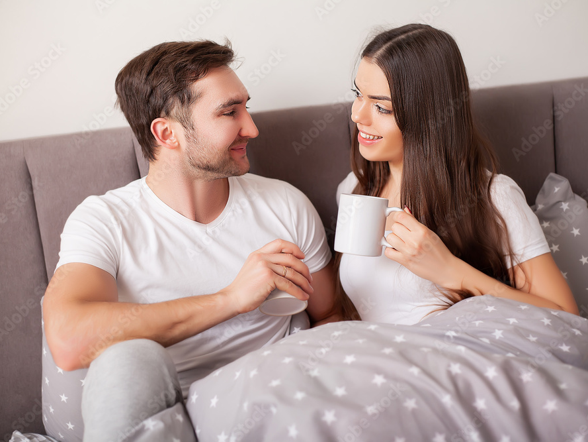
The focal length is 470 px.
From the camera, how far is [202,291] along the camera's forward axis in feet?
3.85

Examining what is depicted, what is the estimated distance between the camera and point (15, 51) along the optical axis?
134 cm

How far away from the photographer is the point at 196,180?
4.04ft

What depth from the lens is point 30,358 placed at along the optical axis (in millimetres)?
1292

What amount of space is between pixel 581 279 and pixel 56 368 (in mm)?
1347

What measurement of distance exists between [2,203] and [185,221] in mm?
509

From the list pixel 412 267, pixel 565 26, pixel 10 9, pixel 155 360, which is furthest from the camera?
pixel 565 26

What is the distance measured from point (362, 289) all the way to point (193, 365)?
1.53 feet

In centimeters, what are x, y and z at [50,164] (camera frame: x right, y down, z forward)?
(-67, -16, 127)

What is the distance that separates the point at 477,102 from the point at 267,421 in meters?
1.17

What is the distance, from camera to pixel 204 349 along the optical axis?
1.16 meters

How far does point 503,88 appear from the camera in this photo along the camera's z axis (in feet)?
4.80

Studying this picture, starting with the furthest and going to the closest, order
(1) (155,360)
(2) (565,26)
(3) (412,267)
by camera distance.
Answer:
(2) (565,26)
(3) (412,267)
(1) (155,360)

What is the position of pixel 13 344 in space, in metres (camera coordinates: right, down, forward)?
(-0.78, 0.34, 1.28)

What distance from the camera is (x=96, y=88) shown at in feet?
4.59

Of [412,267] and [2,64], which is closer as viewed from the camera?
[412,267]

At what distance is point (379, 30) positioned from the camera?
145 cm

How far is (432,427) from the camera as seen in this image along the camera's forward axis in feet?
2.40

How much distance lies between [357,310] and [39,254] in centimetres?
90

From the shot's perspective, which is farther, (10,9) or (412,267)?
(10,9)

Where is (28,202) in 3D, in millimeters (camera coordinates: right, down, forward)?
(-729, -51, 1267)

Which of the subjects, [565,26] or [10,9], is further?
[565,26]

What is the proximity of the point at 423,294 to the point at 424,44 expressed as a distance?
60 centimetres
